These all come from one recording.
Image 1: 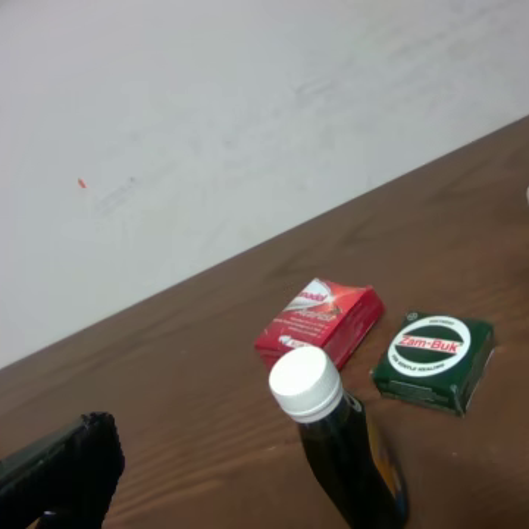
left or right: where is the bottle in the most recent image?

right

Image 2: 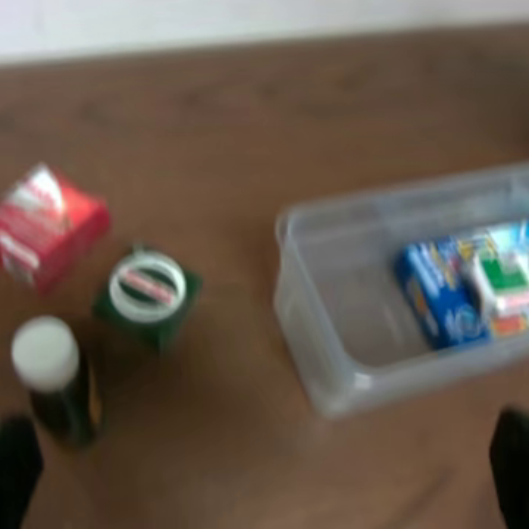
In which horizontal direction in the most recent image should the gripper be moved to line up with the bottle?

left

